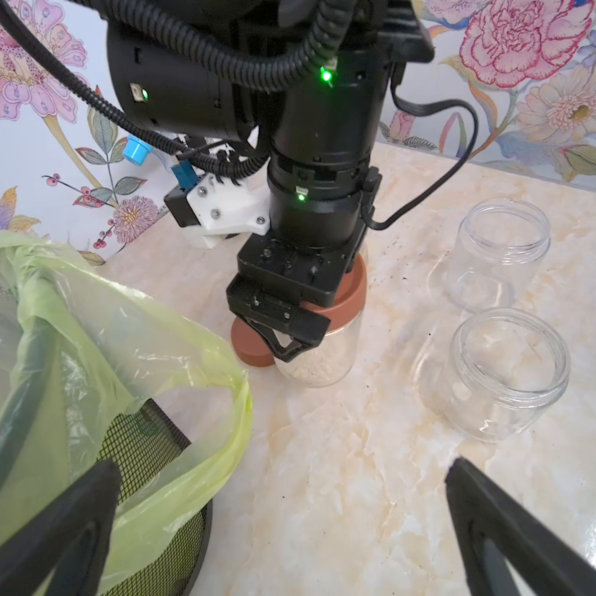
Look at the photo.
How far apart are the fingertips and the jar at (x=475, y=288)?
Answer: about 0.409 m
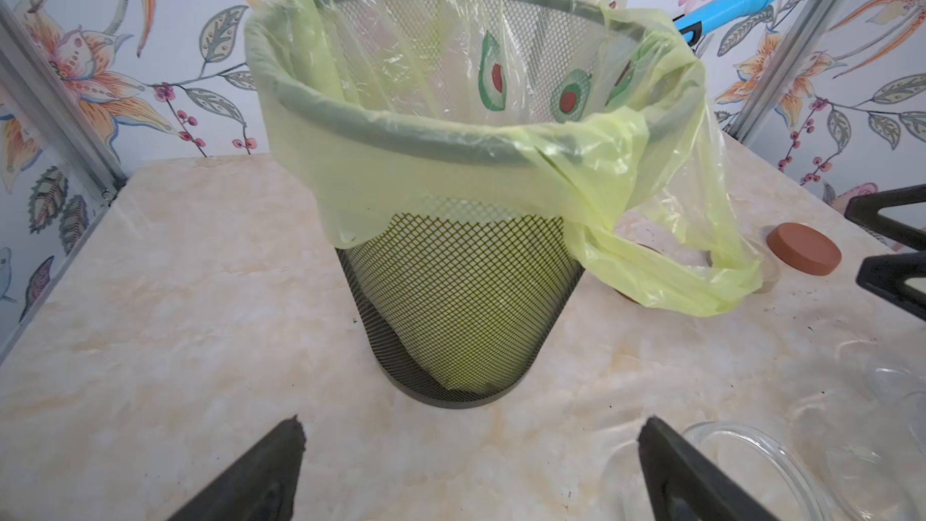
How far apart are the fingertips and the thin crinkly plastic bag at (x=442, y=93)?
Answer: about 0.261 m
